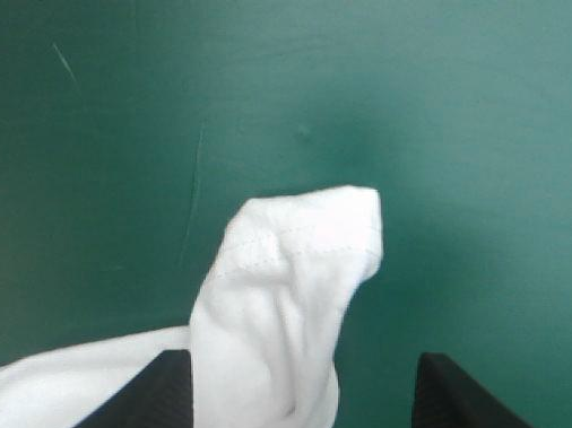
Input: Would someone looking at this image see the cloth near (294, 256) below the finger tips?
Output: No.
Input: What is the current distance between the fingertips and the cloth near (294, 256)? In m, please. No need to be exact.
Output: 0.04 m in a straight line.
